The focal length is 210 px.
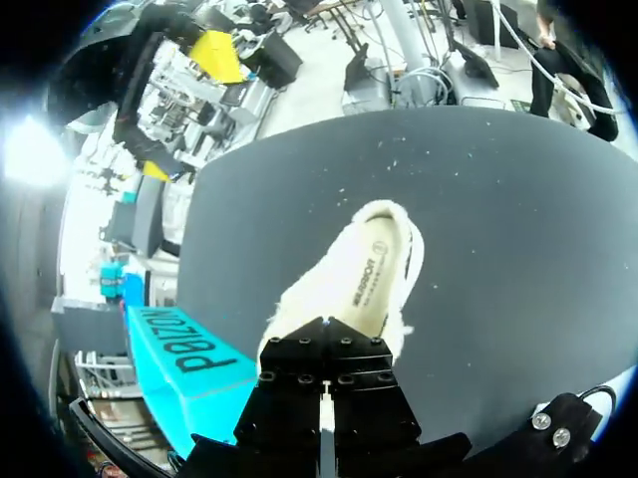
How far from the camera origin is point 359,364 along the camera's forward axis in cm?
7.8

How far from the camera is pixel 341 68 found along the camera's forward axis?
1.36 metres

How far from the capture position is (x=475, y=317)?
0.17 m

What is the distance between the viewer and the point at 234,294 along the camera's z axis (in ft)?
1.10

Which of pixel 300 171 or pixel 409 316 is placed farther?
pixel 300 171

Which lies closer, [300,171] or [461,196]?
[461,196]

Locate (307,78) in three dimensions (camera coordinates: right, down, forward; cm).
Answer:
(-20.1, -161.6, 153.5)

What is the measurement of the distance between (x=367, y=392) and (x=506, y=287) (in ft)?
0.62

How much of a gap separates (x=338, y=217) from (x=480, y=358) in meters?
0.24

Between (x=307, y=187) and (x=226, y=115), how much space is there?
226.7 cm

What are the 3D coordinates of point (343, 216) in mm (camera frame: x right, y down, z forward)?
(18, -37, 256)

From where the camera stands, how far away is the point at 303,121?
1.40 m

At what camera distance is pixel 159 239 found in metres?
0.84

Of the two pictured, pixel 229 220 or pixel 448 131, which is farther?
pixel 229 220

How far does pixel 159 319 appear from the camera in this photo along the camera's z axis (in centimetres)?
33.7

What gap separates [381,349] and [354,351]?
1.2cm

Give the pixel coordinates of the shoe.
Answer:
(338, 289)

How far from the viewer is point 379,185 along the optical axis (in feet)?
0.78
